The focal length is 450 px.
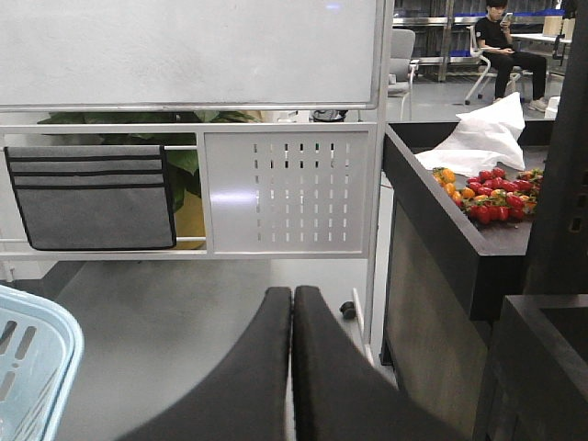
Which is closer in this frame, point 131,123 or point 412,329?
point 412,329

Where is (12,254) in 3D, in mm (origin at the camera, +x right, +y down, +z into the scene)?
(-798, 133, 1298)

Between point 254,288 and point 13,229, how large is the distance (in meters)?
0.92

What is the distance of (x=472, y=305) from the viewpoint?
61.2 cm

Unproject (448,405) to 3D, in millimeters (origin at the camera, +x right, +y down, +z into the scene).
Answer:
(293, 375, 862)

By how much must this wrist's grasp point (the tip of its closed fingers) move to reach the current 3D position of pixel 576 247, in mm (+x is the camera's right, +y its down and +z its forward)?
(303, 13, 368)

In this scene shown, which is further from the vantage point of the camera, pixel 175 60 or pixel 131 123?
pixel 131 123

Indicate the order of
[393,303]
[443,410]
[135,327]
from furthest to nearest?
[135,327]
[393,303]
[443,410]

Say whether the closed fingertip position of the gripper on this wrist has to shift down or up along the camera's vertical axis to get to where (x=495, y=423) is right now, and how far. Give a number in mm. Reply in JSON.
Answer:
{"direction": "down", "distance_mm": 272}

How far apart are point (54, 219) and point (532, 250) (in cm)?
116.9

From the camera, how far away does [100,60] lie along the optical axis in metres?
1.09

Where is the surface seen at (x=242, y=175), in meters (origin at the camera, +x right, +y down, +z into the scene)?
(-0.137, -0.086, 1.212)

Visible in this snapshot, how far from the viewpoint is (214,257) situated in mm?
1311

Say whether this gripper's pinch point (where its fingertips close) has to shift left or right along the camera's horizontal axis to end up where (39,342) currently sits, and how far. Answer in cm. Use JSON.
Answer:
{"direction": "left", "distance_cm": 21.6}

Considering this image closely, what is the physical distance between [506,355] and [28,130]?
1.18 meters

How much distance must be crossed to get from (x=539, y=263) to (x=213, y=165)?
864 millimetres

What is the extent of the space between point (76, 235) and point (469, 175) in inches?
40.85

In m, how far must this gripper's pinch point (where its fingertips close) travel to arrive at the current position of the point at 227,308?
1.71

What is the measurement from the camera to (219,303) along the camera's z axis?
1.81 meters

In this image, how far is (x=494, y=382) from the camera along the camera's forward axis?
2.126 ft

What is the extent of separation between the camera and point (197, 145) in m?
1.18

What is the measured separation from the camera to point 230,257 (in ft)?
4.30

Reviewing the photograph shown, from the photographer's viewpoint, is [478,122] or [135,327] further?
[135,327]

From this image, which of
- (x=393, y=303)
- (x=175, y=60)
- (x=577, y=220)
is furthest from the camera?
(x=393, y=303)

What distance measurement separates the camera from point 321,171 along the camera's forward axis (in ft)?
3.95

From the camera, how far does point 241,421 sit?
61 mm

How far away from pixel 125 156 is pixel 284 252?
50.2cm
